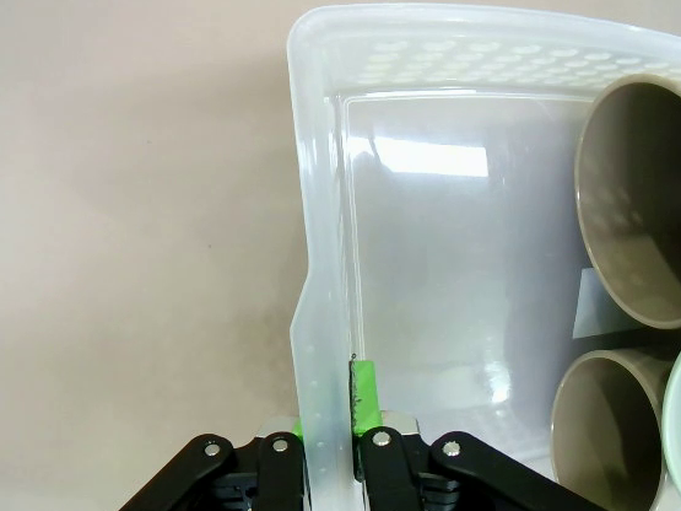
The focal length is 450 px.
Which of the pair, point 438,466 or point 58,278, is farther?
point 58,278

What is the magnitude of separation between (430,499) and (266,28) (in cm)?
17.4

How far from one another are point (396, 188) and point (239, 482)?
0.401 feet

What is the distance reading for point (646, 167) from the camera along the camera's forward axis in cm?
14.5

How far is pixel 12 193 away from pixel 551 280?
10.36 inches

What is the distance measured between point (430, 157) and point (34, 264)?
0.650 feet

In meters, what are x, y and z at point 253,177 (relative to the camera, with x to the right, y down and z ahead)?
(-0.036, -0.033, 0.181)

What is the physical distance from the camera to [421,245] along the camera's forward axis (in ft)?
0.592

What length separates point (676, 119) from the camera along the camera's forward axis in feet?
0.403

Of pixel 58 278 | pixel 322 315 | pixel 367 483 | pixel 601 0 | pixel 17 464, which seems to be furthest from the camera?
pixel 17 464

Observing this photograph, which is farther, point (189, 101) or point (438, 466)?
point (189, 101)

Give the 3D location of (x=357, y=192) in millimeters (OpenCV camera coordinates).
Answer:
(7, -25, 175)

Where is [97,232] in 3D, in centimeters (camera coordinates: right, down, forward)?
(-11.4, -1.1, 18.7)

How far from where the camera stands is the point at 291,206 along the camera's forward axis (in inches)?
7.24

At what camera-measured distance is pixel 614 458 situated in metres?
0.153

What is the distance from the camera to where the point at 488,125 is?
0.165 metres

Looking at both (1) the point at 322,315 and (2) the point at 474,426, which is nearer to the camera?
(1) the point at 322,315

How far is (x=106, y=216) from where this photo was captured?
7.29 inches

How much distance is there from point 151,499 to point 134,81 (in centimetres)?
16.4

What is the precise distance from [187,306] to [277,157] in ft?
0.263

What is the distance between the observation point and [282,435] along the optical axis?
105 mm

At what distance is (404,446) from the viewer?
100 millimetres

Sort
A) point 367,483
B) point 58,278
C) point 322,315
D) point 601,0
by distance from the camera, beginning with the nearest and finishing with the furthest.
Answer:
point 367,483 → point 322,315 → point 601,0 → point 58,278
